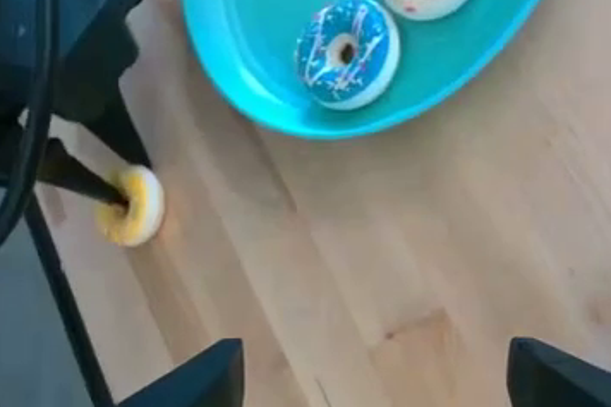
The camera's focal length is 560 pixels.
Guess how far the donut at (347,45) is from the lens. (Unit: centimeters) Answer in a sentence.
Seen from the camera, the donut at (347,45) lies at a depth of 25.0 centimeters.
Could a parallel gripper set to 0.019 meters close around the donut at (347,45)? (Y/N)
N
